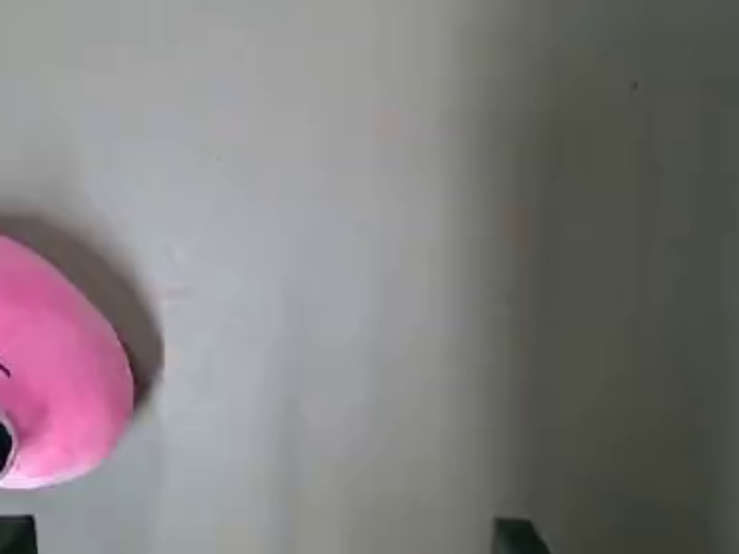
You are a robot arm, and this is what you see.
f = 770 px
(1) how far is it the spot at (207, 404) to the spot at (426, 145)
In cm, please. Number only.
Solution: 25.7
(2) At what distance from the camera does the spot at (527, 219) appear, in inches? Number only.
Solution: 22.6
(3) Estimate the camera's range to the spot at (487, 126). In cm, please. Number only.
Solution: 56.1
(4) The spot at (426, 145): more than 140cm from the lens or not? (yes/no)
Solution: no
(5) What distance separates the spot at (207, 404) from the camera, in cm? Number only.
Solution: 59.3
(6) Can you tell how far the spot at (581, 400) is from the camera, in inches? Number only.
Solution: 23.7
